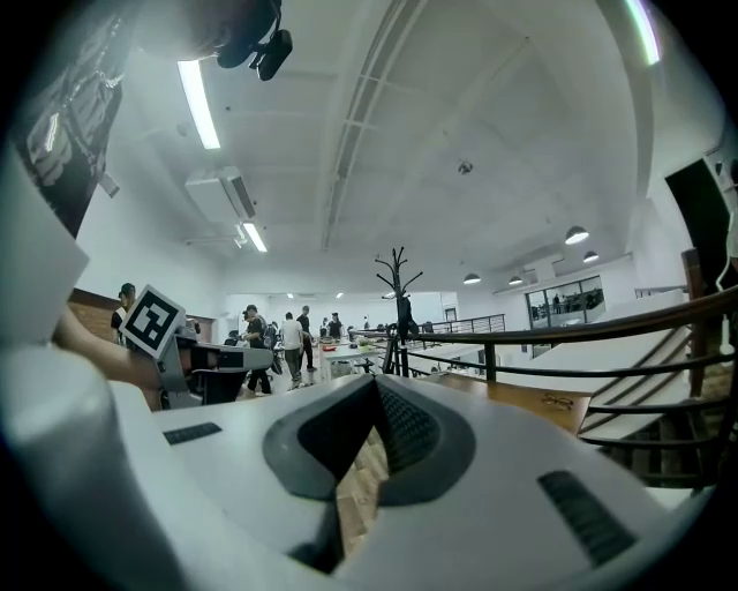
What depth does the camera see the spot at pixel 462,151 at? 2.18 m
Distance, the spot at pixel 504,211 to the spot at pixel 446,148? 2.44 m
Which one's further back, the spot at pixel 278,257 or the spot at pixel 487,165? the spot at pixel 278,257
